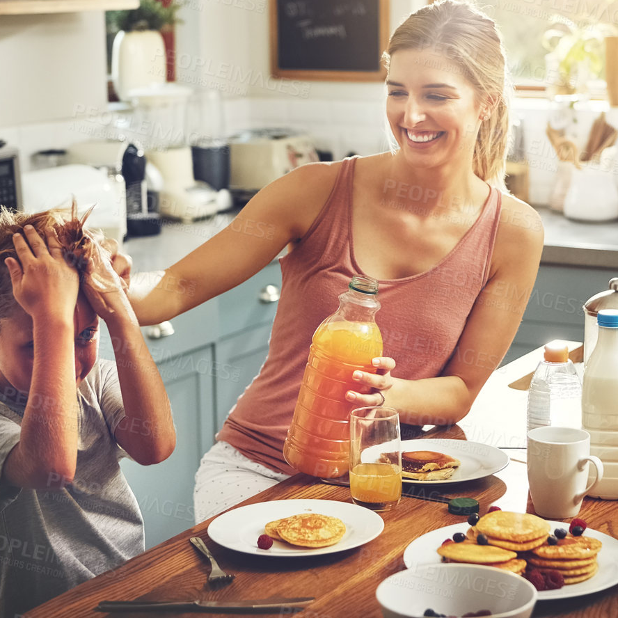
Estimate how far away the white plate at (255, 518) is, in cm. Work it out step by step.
Edge pixels: (207, 529), (383, 529)
Real span ≈ 22.1 cm
Apparent span = 383 - 207 = 176 px
Focal length ≈ 1200 px
Distance = focal length · real span / apparent span = 1200 · 22.1 / 176 = 150.7 cm
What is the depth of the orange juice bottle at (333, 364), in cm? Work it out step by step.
Edge pixels: (367, 277), (311, 475)
Real span ≈ 29.2 cm
Apparent span = √((367 - 311)² + (475 - 277)²) = 206 px
Distance = focal length · real span / apparent span = 1200 · 29.2 / 206 = 170.1 cm
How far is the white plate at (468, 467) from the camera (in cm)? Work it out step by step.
Edge pixels: (404, 459), (505, 452)
Real span ≈ 14.8 cm
Apparent span = √((505 - 404)² + (459 - 452)²) = 101 px
Distance = focal length · real span / apparent span = 1200 · 14.8 / 101 = 175.8 cm
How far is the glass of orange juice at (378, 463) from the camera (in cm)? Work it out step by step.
Edge pixels: (375, 406), (375, 509)
Real span ≈ 13.7 cm
Apparent span = 509 - 406 = 103 px
Distance = focal length · real span / apparent span = 1200 · 13.7 / 103 = 159.6 cm
